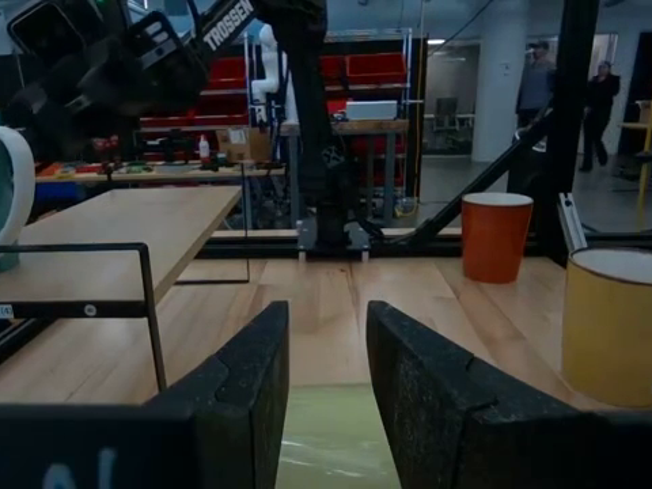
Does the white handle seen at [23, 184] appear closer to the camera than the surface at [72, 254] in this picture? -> yes
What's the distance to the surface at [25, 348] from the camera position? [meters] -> 0.482 meters
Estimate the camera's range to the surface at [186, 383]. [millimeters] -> 64 millimeters
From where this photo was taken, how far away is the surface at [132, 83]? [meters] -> 0.358 meters
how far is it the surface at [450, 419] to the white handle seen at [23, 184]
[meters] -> 0.305 meters
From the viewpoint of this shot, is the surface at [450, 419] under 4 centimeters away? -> no
